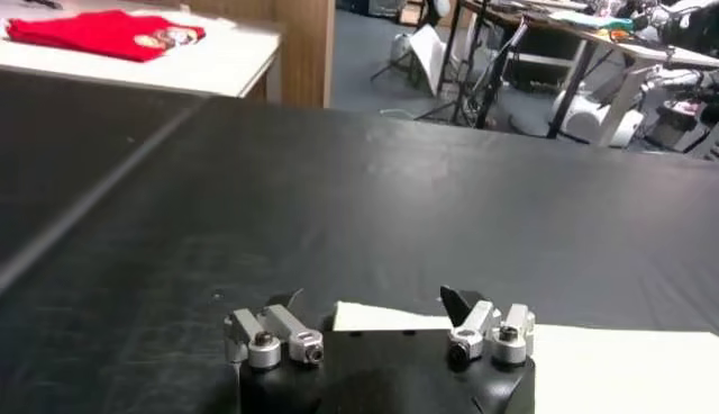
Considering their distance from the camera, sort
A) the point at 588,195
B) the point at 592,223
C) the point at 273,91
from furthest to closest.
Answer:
the point at 273,91 → the point at 588,195 → the point at 592,223

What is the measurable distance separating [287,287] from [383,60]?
13.011ft

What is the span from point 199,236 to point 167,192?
2.92 inches

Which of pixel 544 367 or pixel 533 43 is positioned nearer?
pixel 544 367

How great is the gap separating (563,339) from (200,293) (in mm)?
264

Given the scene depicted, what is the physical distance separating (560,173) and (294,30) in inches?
33.37

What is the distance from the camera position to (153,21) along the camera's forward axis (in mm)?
752

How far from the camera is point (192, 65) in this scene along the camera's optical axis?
0.65m

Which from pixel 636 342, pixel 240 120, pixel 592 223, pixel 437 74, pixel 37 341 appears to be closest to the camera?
pixel 37 341

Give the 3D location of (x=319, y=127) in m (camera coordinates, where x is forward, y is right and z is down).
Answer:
(0.500, -0.055, -0.109)

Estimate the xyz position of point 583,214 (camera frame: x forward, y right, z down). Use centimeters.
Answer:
(41.0, 24.9, 0.7)

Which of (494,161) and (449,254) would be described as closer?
(449,254)

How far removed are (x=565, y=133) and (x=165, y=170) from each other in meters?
2.89

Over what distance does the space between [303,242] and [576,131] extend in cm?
284.5

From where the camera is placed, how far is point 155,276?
271 mm

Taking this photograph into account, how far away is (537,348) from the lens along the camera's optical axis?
0.836 feet

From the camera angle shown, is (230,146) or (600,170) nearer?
(230,146)

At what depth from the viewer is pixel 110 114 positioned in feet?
1.53

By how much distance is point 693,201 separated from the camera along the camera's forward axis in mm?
463

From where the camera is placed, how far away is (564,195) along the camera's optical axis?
0.44 m

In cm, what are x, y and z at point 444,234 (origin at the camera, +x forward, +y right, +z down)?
(35.2, 8.0, 2.5)

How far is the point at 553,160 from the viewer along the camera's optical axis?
1.671ft

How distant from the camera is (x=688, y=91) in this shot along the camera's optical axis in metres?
1.33
